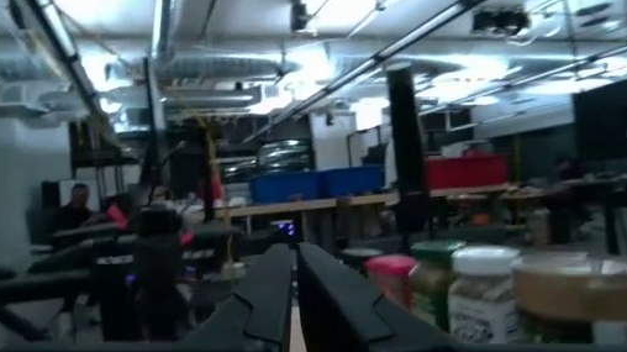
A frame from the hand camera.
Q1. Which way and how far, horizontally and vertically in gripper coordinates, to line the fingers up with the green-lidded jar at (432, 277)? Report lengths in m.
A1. Move the gripper 0.141 m to the right and 0.133 m down.

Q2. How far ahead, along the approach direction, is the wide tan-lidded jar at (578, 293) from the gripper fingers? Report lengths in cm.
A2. 9.2 cm ahead.

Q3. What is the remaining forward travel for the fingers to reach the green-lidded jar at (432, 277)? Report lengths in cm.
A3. Still 20.0 cm.

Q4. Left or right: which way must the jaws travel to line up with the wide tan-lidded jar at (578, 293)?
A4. The wide tan-lidded jar at (578, 293)? right.

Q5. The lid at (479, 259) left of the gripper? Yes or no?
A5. No

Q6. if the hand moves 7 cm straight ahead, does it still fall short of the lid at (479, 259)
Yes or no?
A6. Yes

